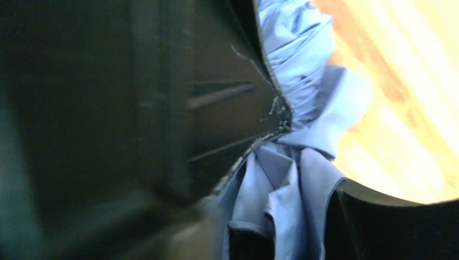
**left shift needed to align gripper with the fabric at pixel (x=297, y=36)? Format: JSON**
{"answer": false}

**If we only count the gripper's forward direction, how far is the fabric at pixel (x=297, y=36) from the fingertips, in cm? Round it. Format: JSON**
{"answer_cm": 4}

